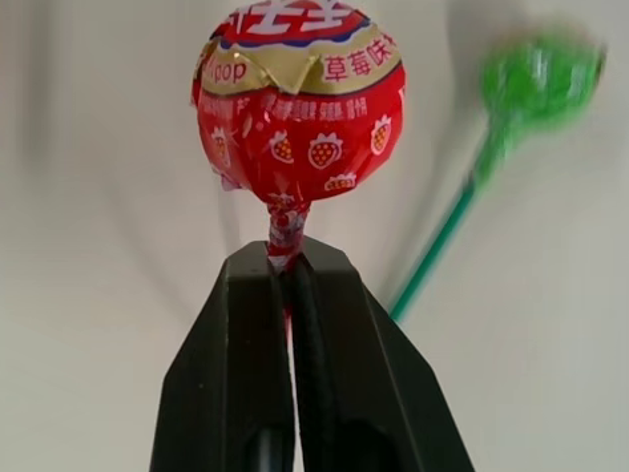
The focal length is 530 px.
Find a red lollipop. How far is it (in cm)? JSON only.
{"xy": [299, 107], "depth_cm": 7.4}
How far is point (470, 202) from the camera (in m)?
0.148
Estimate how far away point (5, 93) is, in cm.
13.7
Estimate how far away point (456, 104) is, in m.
0.147
